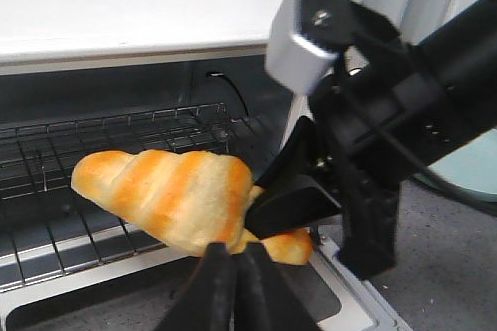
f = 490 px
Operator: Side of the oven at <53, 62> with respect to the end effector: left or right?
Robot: left
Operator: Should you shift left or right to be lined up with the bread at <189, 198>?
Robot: left
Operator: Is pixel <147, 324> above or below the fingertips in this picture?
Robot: below
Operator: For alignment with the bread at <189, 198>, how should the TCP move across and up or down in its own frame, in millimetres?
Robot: left 25 millimetres and down 58 millimetres
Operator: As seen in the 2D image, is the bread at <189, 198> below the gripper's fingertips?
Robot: no
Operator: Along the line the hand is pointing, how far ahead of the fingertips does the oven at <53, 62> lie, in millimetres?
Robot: approximately 179 millimetres
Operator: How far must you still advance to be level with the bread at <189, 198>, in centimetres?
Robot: approximately 15.1 centimetres
